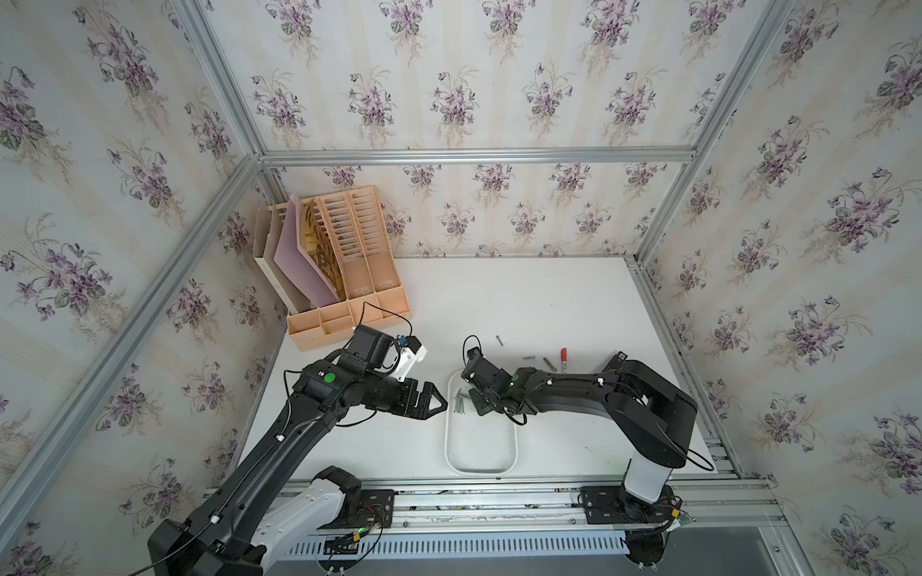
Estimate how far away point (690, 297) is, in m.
1.05
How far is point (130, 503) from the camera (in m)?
0.61
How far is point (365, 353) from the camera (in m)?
0.56
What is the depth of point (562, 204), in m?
1.13
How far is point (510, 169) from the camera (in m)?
1.03
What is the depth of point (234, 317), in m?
0.89
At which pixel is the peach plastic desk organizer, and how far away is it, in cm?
(355, 223), 109.3 cm
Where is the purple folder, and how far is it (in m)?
(291, 260), 0.857 m
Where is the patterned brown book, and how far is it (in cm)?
(314, 228), 102.4 cm
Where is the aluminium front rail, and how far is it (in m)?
(446, 507), 0.763 m
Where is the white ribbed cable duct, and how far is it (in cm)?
(518, 544), 71.2 cm
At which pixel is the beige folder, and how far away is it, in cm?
(266, 239), 84.4 cm
